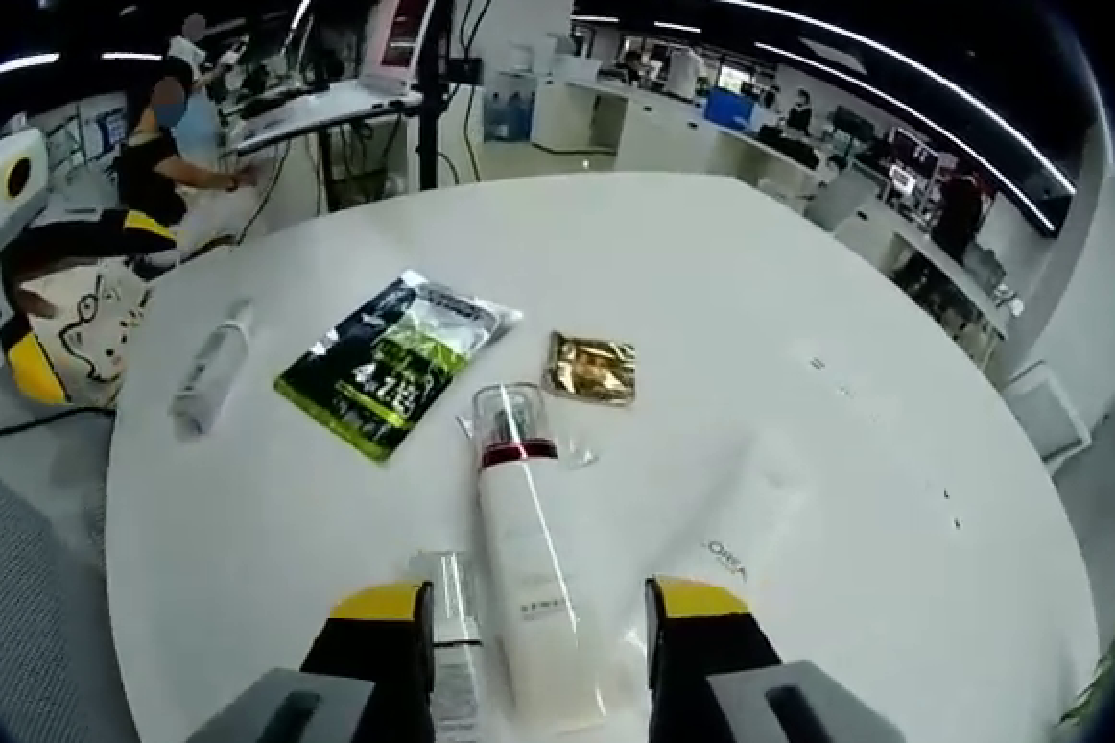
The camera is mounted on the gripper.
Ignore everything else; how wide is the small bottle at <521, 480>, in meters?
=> 0.034 m
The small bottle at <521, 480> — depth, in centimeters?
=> 17.7 cm
